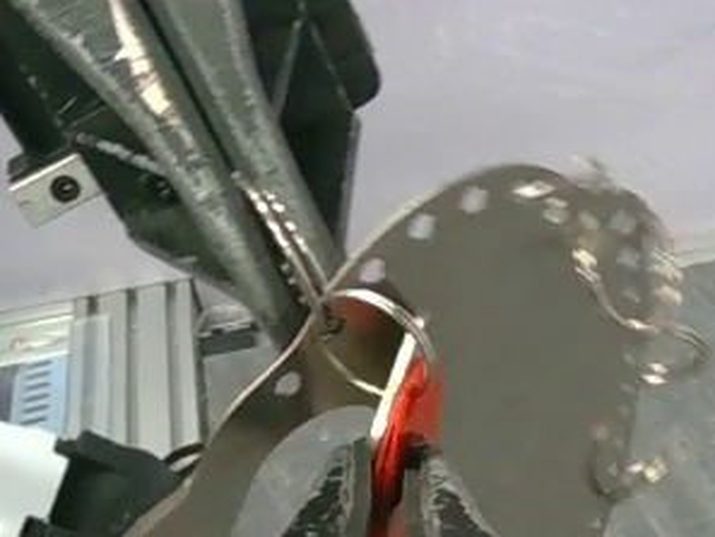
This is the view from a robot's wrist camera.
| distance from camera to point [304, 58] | 20.5 cm. |
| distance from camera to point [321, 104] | 21.0 cm. |
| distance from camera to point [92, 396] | 72.2 cm. |
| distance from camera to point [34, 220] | 22.0 cm. |
